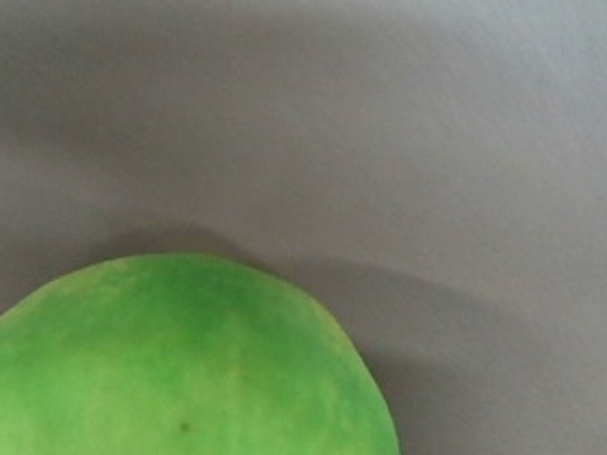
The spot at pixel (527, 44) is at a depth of 6.4 inches.
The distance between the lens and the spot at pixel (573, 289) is 6.9 inches.
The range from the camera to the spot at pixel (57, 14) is 6.3 inches.
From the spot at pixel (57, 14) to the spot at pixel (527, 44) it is 3.6 inches.
